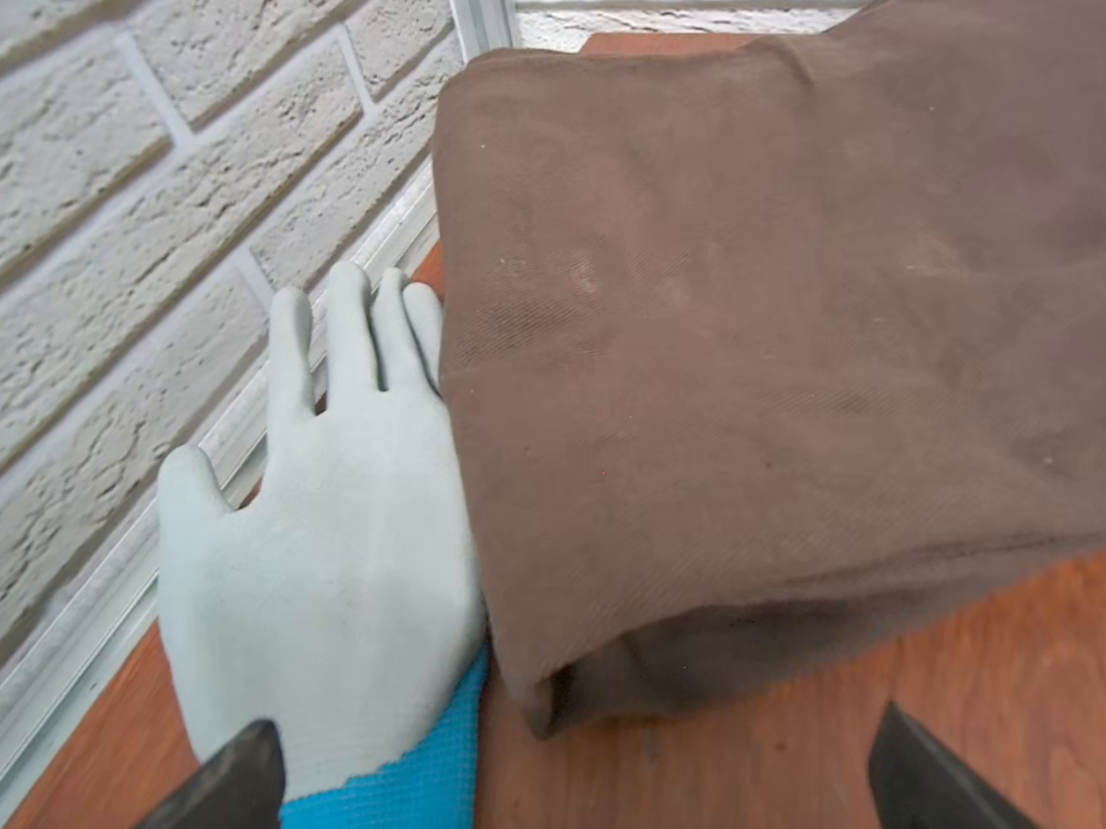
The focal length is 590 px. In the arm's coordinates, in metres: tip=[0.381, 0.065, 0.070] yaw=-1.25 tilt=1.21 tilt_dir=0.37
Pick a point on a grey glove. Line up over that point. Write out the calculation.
Grey glove: at (315, 552)
Where the gripper would land: (615, 803)
Offset right in the image ~ -0.082 m
Offset up in the image ~ 0.057 m
Image right, in the arm's axes = (cos(yaw), sin(yaw)) = (cos(-1.25), sin(-1.25)) = (0.315, -0.949)
Image up, in the arm's axes = (-sin(yaw), cos(yaw)) = (0.949, 0.315)
Move = offset right * image right + offset up * image up = -0.082 * (0.315, -0.949) + 0.057 * (0.949, 0.315) = (0.028, 0.096) m
Target = tip + move = (0.381, 0.065) + (0.028, 0.096) = (0.409, 0.161) m
Length of the move = sqrt(0.028**2 + 0.096**2) = 0.100 m
Already lined up (within 0.02 m)? 0.100 >= 0.02, so no
